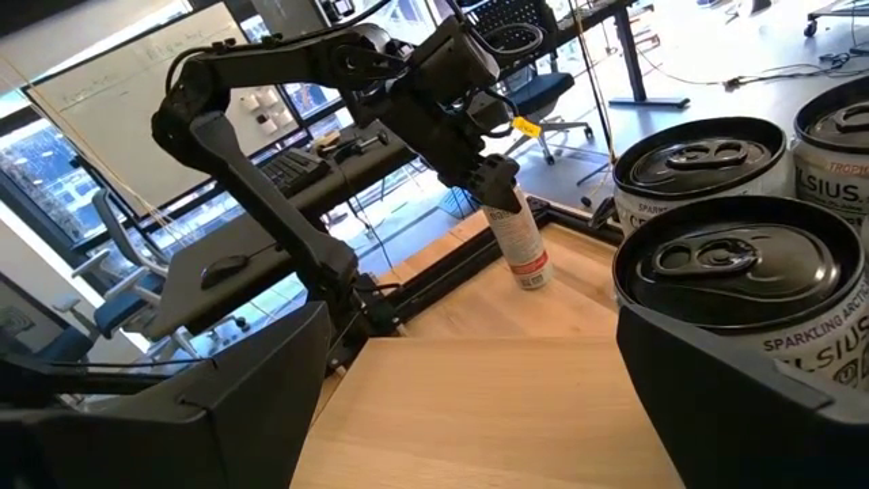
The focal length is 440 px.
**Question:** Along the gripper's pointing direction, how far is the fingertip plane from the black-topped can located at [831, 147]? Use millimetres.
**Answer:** 38 millimetres in the pointing direction.

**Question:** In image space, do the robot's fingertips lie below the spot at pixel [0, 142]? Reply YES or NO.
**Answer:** YES.

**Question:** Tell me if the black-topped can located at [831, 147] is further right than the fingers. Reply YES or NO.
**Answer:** YES

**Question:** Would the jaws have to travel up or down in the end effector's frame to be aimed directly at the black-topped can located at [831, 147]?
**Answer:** You'd move up.

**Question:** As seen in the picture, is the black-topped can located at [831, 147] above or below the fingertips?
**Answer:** In the picture, the black-topped can located at [831, 147] is above the fingertips.

